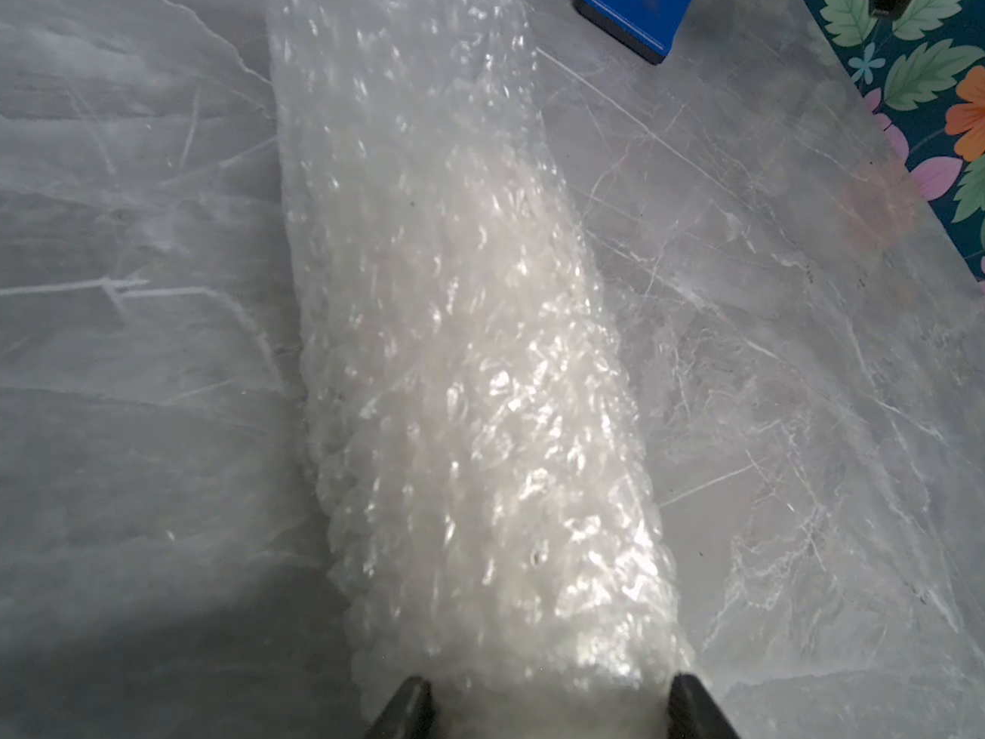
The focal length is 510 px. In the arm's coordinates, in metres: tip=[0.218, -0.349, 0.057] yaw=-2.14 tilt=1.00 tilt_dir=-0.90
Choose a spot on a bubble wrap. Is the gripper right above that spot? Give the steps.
Bubble wrap: pixel (503, 571)
Where the gripper would land: (561, 700)
Gap right in the image: about -0.014 m
Gap up in the image: about 0.021 m
Image right, in the arm's axes = (cos(yaw), sin(yaw)) = (cos(-2.14), sin(-2.14)) = (-0.539, -0.842)
Image up, in the arm's axes = (-sin(yaw), cos(yaw)) = (0.842, -0.539)
Move = gap right * image right + gap up * image up = -0.014 * (-0.539, -0.842) + 0.021 * (0.842, -0.539) = (0.025, 0.000) m
Goal = tip + move = (0.218, -0.349) + (0.025, 0.000) = (0.243, -0.349) m
Length of the move = sqrt(0.025^2 + 0.000^2) = 0.025 m
Lined up (within 0.02 m)? 0.025 >= 0.02, so no
